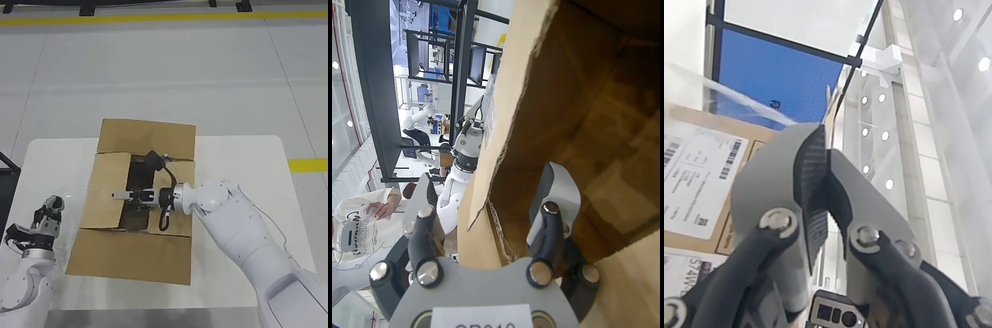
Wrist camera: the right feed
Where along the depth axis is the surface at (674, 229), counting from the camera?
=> The depth is 19.5 centimeters.
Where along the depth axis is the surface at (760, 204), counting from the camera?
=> The depth is 9.8 centimeters.
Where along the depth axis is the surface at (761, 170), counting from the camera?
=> The depth is 10.7 centimeters.
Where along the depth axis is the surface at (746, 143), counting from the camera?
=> The depth is 26.7 centimeters.
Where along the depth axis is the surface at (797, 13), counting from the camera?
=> The depth is 218.9 centimeters.
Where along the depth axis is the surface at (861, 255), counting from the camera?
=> The depth is 8.6 centimeters.
